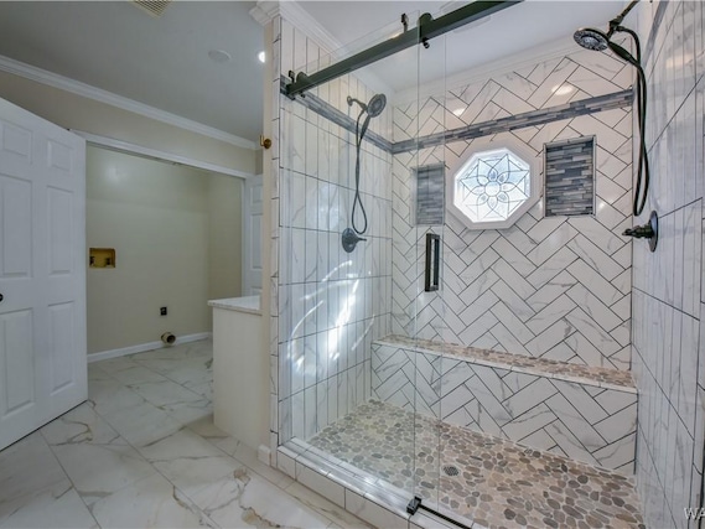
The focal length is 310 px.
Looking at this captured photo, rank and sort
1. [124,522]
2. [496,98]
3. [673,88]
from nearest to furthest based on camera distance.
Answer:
[673,88]
[124,522]
[496,98]

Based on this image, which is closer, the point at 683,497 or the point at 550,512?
the point at 683,497

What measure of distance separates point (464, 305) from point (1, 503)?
2.73 metres

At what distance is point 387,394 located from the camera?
2.35m

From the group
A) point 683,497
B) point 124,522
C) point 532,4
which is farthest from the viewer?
point 532,4

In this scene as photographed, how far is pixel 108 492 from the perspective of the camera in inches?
57.7

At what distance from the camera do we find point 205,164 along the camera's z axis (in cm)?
338

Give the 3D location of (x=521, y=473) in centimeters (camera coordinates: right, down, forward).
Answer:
(86, 108, 163)

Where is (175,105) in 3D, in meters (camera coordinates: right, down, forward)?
(-1.65, -1.47, 2.87)

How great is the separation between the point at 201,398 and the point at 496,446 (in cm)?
216

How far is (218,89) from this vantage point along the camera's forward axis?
2589mm

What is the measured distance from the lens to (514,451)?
1.83 m

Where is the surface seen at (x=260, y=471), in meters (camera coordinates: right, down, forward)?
(-0.49, 1.10, 1.66)

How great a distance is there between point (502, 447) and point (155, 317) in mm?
3923

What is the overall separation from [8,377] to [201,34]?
2.42 m

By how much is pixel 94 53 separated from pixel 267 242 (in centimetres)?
191

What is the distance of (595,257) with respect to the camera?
195cm

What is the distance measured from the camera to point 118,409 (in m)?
2.28

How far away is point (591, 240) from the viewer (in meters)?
1.96

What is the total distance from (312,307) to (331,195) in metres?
0.73

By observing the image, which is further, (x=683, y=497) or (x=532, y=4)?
(x=532, y=4)

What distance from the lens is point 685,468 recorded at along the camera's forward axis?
86 cm

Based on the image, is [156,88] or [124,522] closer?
[124,522]
